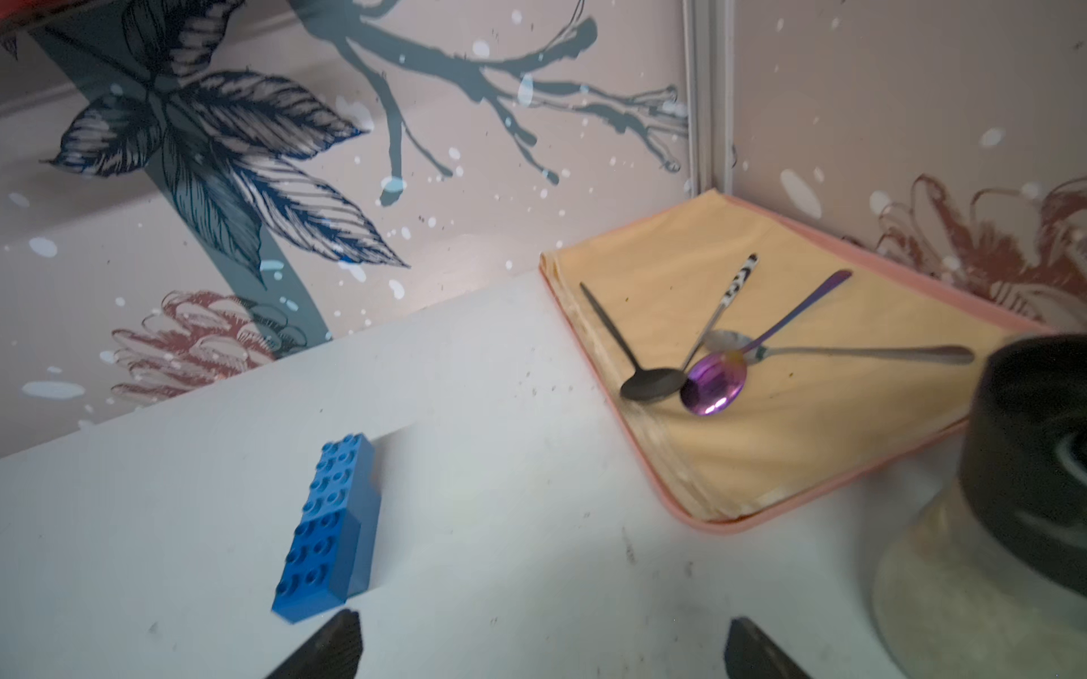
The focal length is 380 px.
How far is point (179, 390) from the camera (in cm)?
47.8
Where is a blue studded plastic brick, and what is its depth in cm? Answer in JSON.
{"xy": [330, 557], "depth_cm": 20.9}
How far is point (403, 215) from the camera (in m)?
0.499
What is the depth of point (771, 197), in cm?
40.2
